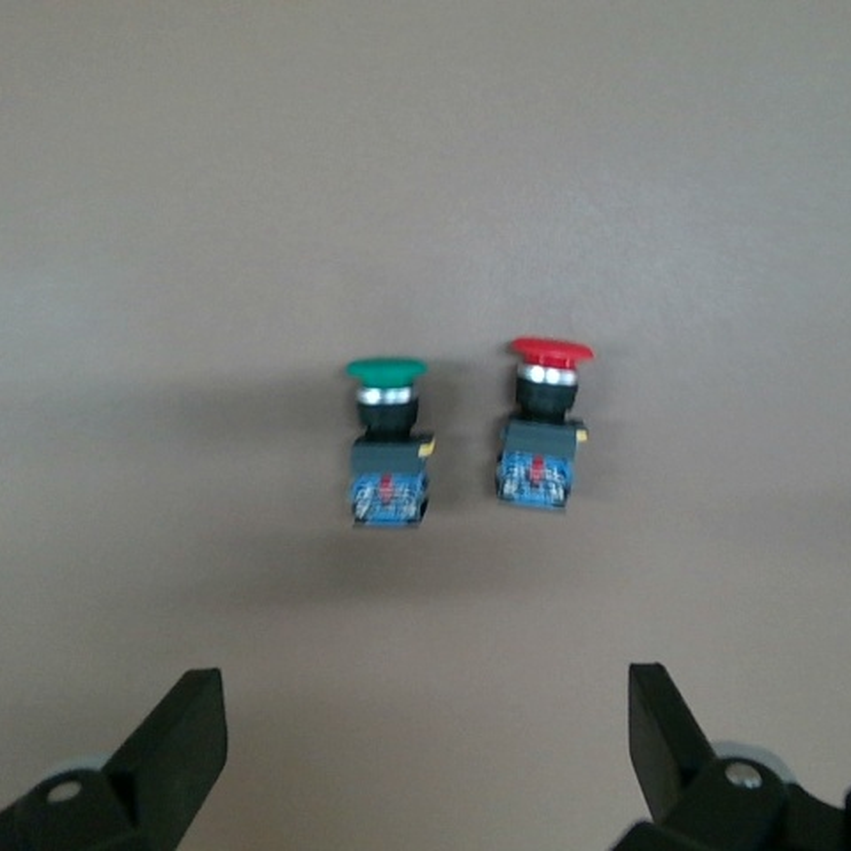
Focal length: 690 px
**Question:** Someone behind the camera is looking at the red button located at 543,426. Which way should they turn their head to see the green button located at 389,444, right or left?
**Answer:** Left.

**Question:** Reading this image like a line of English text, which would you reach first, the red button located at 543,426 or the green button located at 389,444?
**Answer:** The green button.

